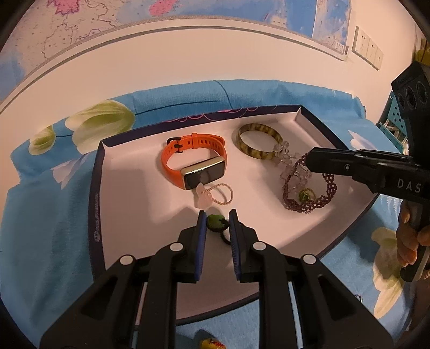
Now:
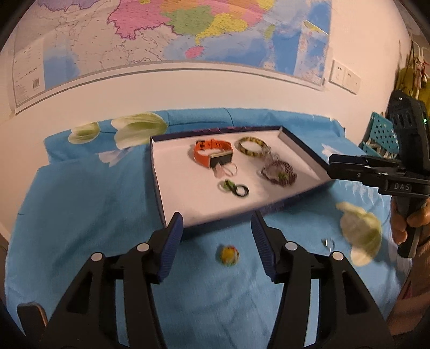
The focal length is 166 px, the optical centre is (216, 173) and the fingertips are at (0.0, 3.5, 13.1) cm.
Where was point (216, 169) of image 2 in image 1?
[196, 193]
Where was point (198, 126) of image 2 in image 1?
[177, 112]
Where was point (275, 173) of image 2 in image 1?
[294, 189]
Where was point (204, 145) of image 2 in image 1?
[181, 144]
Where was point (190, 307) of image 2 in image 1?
out of view
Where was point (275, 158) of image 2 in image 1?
[295, 162]
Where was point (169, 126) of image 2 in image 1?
[137, 114]
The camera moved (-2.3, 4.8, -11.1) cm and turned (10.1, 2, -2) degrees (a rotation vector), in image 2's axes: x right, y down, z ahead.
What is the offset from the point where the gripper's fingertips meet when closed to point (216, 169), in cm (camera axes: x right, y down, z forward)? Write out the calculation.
Match in image 1: (196, 193)
Lens distortion: small
Corrected for the turn = (196, 193) rotated by (-10.1, -2, 2) degrees = (188, 223)
Parallax in y = 223 - 169 = 54 px
Pixels from centre = 223 - 173 = 50 px
Depth = (focal length × move down - pixels from centre × move ahead) / parallax = (166 × 4.8 - 50 × (-11.1)) / 54 = (796.8 - (-555)) / 54 = 1351.8 / 54 = 25.0 cm
Right of the camera = (x - centre x) × depth / focal length = (216 - 216) × 25.0 / 166 = 0.0 cm
Down from the camera = (y - centre y) × depth / focal length = (169 - 173) × 25.0 / 166 = -0.6 cm
Offset = (right, down, depth) - fingertips = (0.0, -0.6, 25.0) - (0.0, 3.5, 13.1) = (0.0, -4.1, 11.9) cm
Is that point where the fingertips would close? no
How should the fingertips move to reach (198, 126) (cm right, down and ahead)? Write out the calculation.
Match in image 1: (177, 112)
Lens distortion: small
Corrected for the turn = (177, 112) rotated by (-10.1, -2, 2) degrees = (174, 142)
Parallax in x = 174 - 198 = -24 px
Pixels from centre = 174 - 216 = -42 px
Depth = (focal length × move right - pixels from centre × move ahead) / parallax = (166 × (-2.3) - (-42) × (-11.1)) / (-24) = (-381.8 - 466.2) / (-24) = -848 / (-24) = 35.3 cm
Right of the camera ≈ -3.9 cm
Down from the camera ≈ -10.2 cm
Offset = (right, down, depth) - fingertips = (-3.9, -10.2, 35.3) - (0.0, 3.5, 13.1) = (-3.9, -13.7, 22.2) cm
Is that point where the fingertips would close? no
